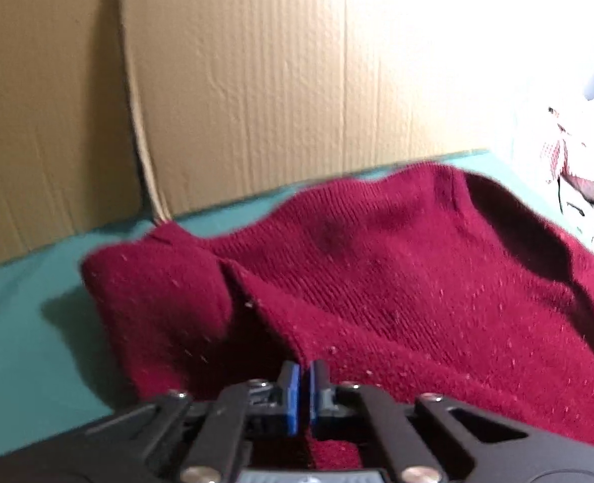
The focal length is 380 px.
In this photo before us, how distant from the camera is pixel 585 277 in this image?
25.9 centimetres

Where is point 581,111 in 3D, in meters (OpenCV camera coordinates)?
(0.653, -0.322, 0.650)

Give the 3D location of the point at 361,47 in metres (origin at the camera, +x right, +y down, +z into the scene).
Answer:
(0.056, -0.177, 0.305)

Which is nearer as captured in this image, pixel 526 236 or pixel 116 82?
pixel 116 82

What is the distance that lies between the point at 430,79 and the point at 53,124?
36.2 cm

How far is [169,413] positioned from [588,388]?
279mm

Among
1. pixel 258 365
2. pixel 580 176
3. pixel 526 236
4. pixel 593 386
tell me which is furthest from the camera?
pixel 580 176

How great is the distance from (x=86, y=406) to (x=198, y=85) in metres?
0.224

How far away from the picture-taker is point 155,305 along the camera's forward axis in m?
0.182

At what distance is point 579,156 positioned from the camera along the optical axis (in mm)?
610

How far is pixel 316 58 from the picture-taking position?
0.290 metres

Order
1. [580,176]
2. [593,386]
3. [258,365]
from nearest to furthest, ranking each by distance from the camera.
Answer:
[258,365] < [593,386] < [580,176]

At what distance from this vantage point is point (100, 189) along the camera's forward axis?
0.256 meters

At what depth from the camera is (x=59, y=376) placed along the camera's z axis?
17.5 centimetres

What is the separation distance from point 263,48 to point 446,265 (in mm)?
217

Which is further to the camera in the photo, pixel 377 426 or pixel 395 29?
pixel 395 29

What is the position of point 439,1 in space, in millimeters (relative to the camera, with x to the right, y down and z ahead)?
(148, -261, 321)

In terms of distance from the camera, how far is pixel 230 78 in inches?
10.34

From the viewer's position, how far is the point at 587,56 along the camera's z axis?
60.6cm

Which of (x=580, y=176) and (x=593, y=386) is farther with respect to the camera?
(x=580, y=176)

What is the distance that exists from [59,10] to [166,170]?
0.490 ft

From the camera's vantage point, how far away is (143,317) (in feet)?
0.592

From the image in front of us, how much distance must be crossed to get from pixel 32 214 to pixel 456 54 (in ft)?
1.476
